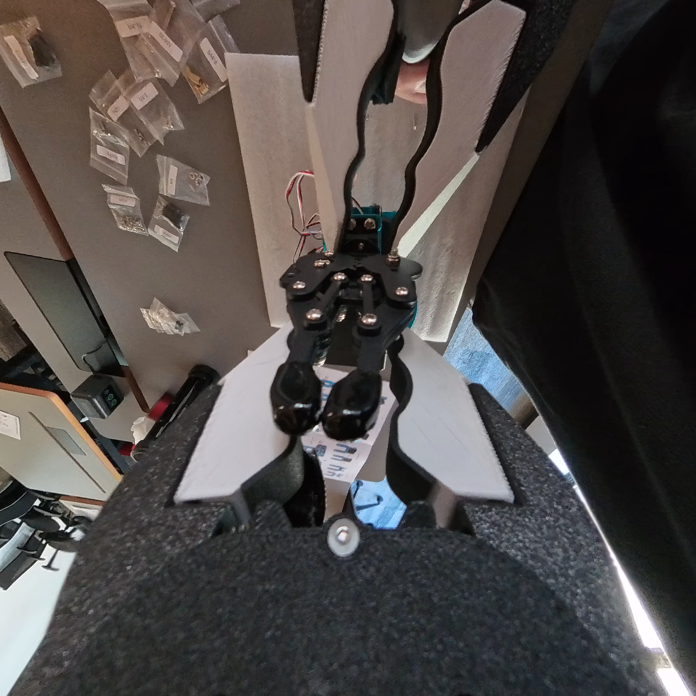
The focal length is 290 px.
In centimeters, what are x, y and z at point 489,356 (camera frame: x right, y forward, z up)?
(82.4, 170.5, -5.0)

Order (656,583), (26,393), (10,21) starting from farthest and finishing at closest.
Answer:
(26,393) → (10,21) → (656,583)

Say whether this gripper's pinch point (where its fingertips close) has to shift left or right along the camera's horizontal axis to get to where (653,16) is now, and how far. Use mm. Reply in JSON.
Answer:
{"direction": "right", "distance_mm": 226}

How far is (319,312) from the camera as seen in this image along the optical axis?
0.090 meters

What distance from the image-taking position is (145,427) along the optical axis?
0.644 meters

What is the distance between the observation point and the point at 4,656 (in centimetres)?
410.8

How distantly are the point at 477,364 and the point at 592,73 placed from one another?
1.691 m

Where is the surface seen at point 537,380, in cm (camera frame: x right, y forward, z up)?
(18.0, 27.7, -3.1)

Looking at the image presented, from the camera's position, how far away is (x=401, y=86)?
0.492 feet

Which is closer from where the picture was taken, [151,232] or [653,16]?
[653,16]

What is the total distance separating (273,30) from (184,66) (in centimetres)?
9.4

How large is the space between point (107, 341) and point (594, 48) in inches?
30.07

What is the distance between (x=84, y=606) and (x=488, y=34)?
18.2cm

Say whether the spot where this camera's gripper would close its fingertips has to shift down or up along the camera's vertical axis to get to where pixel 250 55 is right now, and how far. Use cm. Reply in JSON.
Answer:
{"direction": "up", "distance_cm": 25.7}

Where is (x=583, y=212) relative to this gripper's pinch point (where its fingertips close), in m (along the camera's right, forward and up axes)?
(0.192, 0.085, 0.095)

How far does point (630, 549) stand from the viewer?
0.660 feet

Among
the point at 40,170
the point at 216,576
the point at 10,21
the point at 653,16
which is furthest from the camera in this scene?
the point at 40,170

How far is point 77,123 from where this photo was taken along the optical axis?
32.2 cm

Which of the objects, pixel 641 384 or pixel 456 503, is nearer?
pixel 456 503

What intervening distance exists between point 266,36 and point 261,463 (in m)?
0.367

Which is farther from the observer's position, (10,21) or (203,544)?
(10,21)

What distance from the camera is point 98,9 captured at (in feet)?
0.865

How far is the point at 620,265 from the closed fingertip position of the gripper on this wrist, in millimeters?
207

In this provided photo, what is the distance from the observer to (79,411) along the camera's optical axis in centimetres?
150.7

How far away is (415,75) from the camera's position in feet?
0.469

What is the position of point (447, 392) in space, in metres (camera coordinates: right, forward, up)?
(0.030, 0.089, -0.014)

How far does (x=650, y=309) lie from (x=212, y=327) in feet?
1.715
